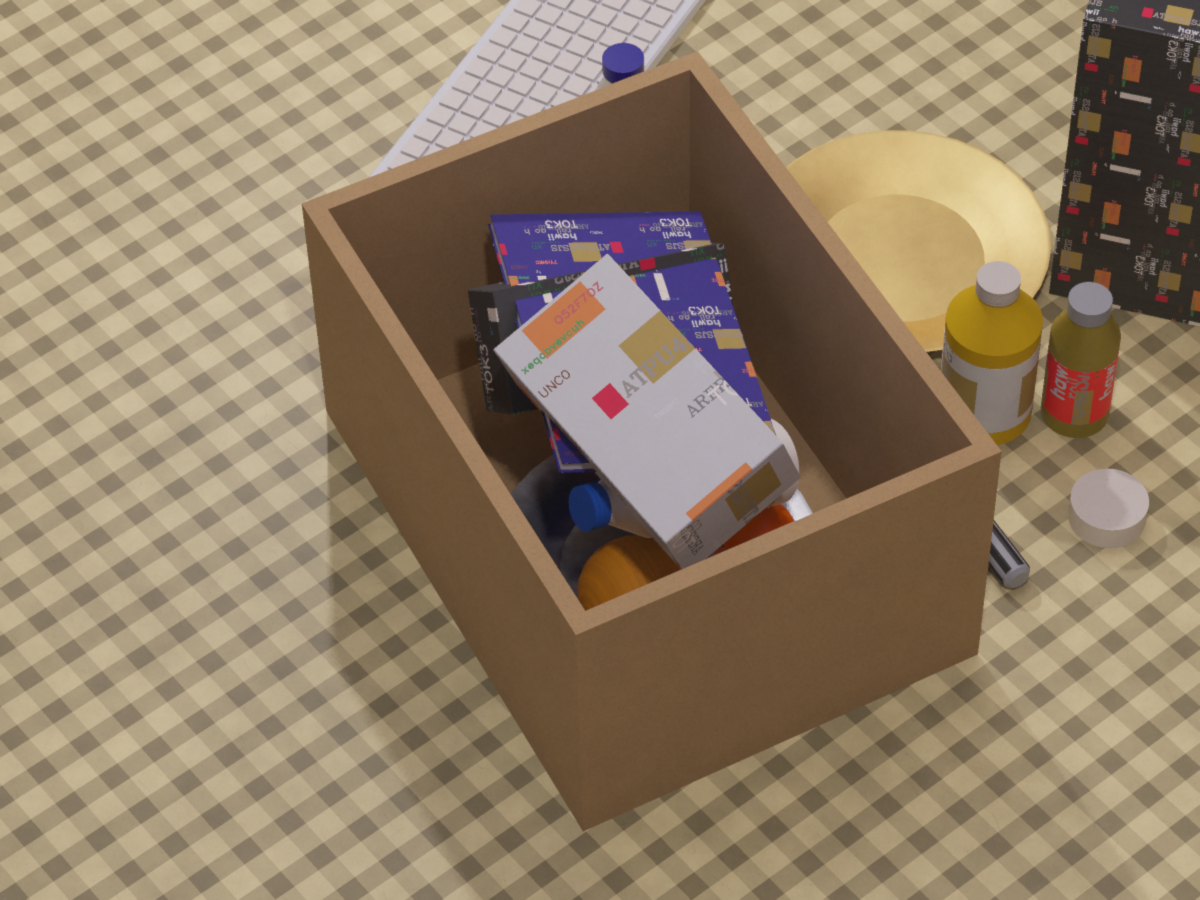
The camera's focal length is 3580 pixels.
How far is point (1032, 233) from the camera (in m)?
2.62
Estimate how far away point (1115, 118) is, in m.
2.46
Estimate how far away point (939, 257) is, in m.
2.63
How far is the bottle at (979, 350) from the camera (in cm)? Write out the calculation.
Real span ≈ 6.6 cm
Edge pixels: (943, 346), (1038, 357)
Apparent span = √((1038 − 943)² + (357 − 346)²) = 96 px
Distance from the camera = focal length × real span / apparent span = 3580 × 6.6 / 96 = 246.1 cm
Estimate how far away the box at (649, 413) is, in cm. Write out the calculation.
Real span ≈ 19.1 cm
Edge pixels: (550, 302), (746, 522)
Apparent span = √((746 − 550)² + (522 − 302)²) = 295 px
Distance from the camera = focal length × real span / apparent span = 3580 × 19.1 / 295 = 231.8 cm
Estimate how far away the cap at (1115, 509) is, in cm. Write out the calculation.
Real span ≈ 5.3 cm
Edge pixels: (1070, 502), (1146, 514)
Apparent span = √((1146 − 1070)² + (514 − 502)²) = 77 px
Distance from the camera = focal length × real span / apparent span = 3580 × 5.3 / 77 = 246.4 cm
